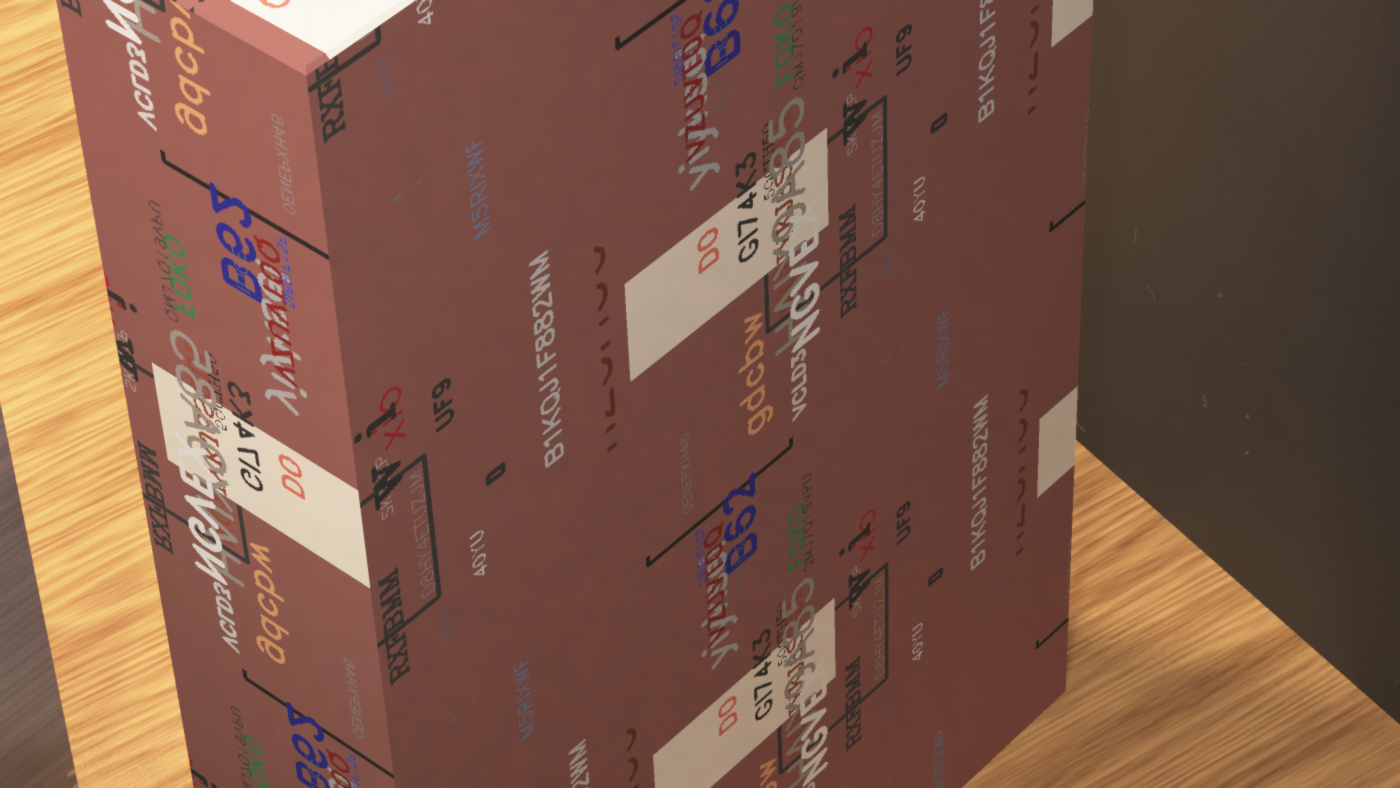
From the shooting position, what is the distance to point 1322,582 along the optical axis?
0.878 m

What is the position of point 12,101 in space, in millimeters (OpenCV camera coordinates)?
(-173, -74, 1044)

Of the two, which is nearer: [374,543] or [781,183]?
[374,543]

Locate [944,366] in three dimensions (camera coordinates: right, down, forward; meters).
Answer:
(0.046, -0.005, 0.777)

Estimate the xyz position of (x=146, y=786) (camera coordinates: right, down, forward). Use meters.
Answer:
(-0.117, 0.083, 0.875)

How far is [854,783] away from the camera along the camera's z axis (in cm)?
82.6

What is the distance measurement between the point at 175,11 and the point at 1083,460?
378 mm

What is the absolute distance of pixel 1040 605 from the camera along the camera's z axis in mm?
856

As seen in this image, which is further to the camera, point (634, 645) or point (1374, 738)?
point (1374, 738)

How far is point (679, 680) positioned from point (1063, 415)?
11.6 centimetres

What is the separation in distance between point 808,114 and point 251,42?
13.3cm

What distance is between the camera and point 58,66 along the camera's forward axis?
1.054 metres

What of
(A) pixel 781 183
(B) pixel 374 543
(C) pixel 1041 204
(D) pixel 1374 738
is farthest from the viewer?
(D) pixel 1374 738

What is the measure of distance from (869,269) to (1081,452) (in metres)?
0.211

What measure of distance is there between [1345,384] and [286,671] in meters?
0.249

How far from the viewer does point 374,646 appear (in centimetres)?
66.9

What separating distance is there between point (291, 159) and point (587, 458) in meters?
0.108

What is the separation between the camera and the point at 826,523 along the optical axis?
2.520ft

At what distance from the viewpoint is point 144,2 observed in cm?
60.8

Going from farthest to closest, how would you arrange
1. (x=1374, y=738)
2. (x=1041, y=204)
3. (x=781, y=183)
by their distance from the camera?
(x=1374, y=738) → (x=1041, y=204) → (x=781, y=183)

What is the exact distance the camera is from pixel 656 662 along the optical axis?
0.742 metres

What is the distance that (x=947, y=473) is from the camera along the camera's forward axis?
2.615ft

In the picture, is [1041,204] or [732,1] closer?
[732,1]
